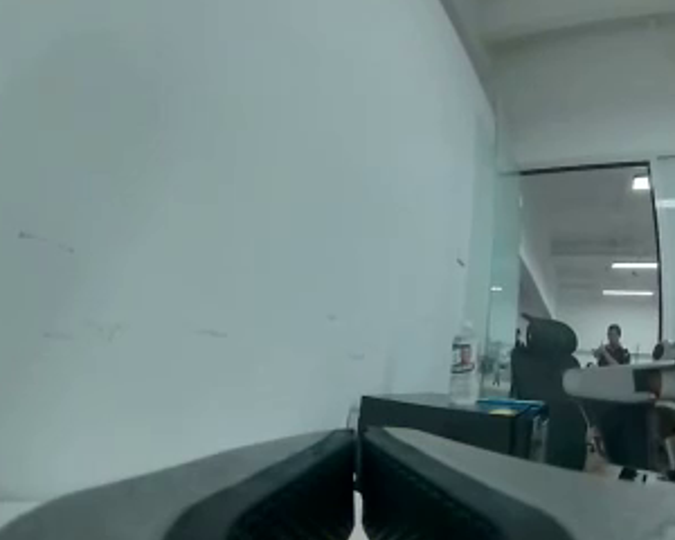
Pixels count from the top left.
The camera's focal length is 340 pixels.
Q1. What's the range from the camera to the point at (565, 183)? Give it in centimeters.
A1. The point at (565, 183) sits about 209.0 centimeters away.

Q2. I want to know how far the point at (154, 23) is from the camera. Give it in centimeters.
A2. Around 40.5 centimeters.

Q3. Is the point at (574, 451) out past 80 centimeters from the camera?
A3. yes

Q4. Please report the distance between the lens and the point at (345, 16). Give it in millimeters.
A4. About 745 millimeters.

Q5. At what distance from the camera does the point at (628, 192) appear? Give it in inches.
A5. Somewhere near 71.7 inches.

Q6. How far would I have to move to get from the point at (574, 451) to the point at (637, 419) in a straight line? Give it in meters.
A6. Somewhere around 1.295 meters.

